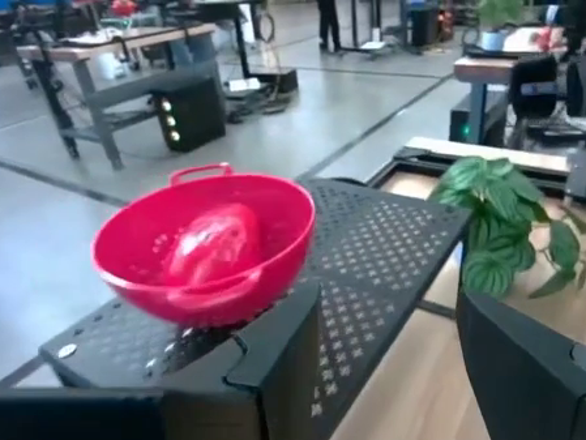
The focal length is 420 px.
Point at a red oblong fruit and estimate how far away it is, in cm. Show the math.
Location: (212, 248)
Endpoints: (162, 264), (259, 228)
Size in pixels = sqrt((259 - 162)**2 + (264 - 228)**2) = 103 px
Actual size ~ 7.0 cm
Distance = focal length * actual size / size in pixels = 420 * 7.0 / 103 = 28.5 cm
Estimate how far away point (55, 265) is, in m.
2.20
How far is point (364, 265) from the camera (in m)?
0.37
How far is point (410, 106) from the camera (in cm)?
431.4
